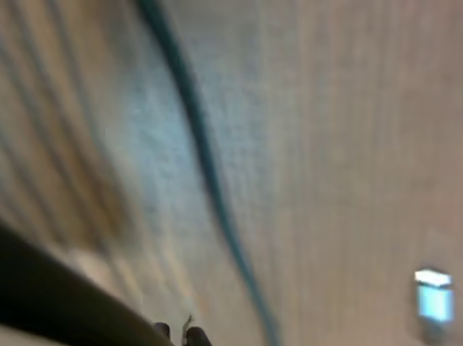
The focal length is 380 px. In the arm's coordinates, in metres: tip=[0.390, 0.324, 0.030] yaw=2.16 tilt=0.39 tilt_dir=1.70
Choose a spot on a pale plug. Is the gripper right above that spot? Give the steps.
Pale plug: pixel (433, 295)
Going straight down, the gripper lands at: (137, 245)
Offset right in the picture ~ 0.179 m
Offset up in the picture ~ -0.091 m
Picture right, in the arm's axes = (cos(yaw), sin(yaw)) = (cos(2.16), sin(2.16)) = (-0.556, 0.831)
Picture up, in the arm's axes = (-sin(yaw), cos(yaw)) = (-0.831, -0.556)
Move = offset right * picture right + offset up * picture up = 0.179 * (-0.556, 0.831) + (-0.091) * (-0.831, -0.556) = (-0.024, 0.199) m
New position = tip + move = (0.390, 0.324) + (-0.024, 0.199) = (0.366, 0.523) m
Distance to move = sqrt((-0.024)**2 + 0.199**2) = 0.200 m
Lined up (within 0.02 m)? 0.200 >= 0.02, so no
